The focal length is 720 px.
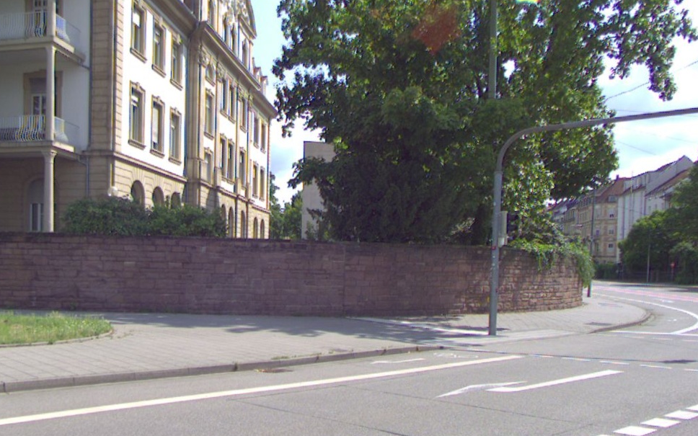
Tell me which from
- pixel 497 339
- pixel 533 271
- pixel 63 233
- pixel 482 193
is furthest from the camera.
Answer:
pixel 533 271

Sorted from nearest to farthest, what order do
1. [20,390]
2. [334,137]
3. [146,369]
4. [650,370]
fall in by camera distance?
[20,390]
[146,369]
[650,370]
[334,137]

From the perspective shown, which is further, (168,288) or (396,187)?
(396,187)

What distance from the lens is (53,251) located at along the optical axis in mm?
19534

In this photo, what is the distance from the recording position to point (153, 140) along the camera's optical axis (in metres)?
38.1

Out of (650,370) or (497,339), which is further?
(497,339)

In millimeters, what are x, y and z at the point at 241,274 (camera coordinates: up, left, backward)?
(-1611, 3213, -21280)

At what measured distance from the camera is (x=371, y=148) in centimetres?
2535

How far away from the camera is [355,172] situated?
23308 millimetres

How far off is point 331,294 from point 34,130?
1702 cm

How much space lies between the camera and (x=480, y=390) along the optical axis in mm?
9921

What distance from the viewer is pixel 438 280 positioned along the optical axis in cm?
2515

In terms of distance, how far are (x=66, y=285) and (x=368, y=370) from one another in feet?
37.9

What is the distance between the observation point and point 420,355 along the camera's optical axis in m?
14.2

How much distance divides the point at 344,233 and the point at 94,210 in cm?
844

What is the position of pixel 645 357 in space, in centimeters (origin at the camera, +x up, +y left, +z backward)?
(-261, -559, -1495)

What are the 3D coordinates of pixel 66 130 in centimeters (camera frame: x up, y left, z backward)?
(401, 1306, -3200)

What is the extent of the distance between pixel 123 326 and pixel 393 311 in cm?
1055

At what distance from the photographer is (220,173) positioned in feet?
157

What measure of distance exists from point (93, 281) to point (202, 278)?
322 cm

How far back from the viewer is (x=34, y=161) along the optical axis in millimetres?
31966

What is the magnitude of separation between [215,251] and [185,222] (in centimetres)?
132

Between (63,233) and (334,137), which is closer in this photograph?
(63,233)
